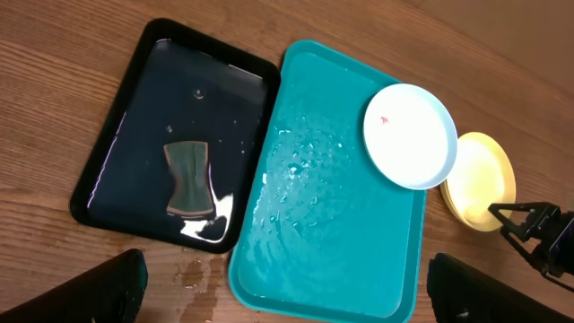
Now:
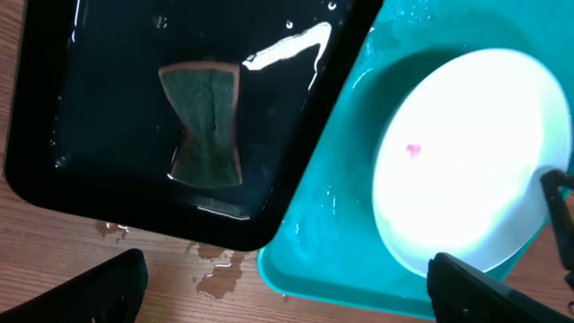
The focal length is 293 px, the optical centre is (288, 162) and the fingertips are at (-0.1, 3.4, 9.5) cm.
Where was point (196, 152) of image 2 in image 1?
[184, 190]
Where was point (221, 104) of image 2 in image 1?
[199, 160]
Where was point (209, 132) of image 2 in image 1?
[192, 177]
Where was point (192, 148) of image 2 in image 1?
[181, 188]
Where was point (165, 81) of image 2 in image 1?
[167, 149]
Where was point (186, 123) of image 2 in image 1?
[177, 174]
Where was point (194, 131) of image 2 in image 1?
[182, 177]
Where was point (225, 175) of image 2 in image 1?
[202, 205]
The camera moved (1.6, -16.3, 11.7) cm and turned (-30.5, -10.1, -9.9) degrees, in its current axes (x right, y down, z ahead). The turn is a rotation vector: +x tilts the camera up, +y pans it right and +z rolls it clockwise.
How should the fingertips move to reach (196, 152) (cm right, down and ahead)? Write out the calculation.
Match in image 1: (184, 190)
Lens distortion: small
Corrected for the turn = (184, 190) rotated by (30.5, 10.1, 9.9) degrees = (243, 12)
Parallax in y = 12 - 152 = -140 px
Pixels from centre = 12 - 162 = -150 px
Depth = (focal length · move down - pixels from centre · move ahead) / parallax = (293 · (-16.3) - (-150) · 11.7) / (-140) = (-4775.9 - (-1755)) / (-140) = -3020.9 / (-140) = 21.6 cm
Right of the camera = (x - centre x) · depth / focal length = (196 - 288) · 21.6 / 293 = -6.8 cm
Down from the camera = (y - centre y) · depth / focal length = (152 - 162) · 21.6 / 293 = -0.7 cm
From the fingertips = (right, down, depth) - fingertips = (-6.8, -0.7, 21.6) - (-0.1, 3.4, 9.5) = (-6.7, -4.1, 12.1) cm
If I closed now, would that point be between the fingertips? no
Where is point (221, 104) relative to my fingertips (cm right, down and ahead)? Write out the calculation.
Match in image 1: (199, 160)
Lens distortion: small
Corrected for the turn = (199, 160) rotated by (30.5, 10.1, 9.9) degrees = (260, -23)
Parallax in y = -23 - 104 = -127 px
Pixels from centre = -23 - 162 = -185 px
Depth = (focal length · move down - pixels from centre · move ahead) / parallax = (293 · (-16.3) - (-185) · 11.7) / (-127) = (-4775.9 - (-2164.5)) / (-127) = -2611.4 / (-127) = 20.6 cm
Right of the camera = (x - centre x) · depth / focal length = (221 - 288) · 20.6 / 293 = -4.7 cm
Down from the camera = (y - centre y) · depth / focal length = (104 - 162) · 20.6 / 293 = -4.1 cm
From the fingertips = (right, down, depth) - fingertips = (-4.7, -4.1, 20.6) - (-0.1, 3.4, 9.5) = (-4.6, -7.5, 11.1) cm
If I closed now, would that point be between the fingertips? no
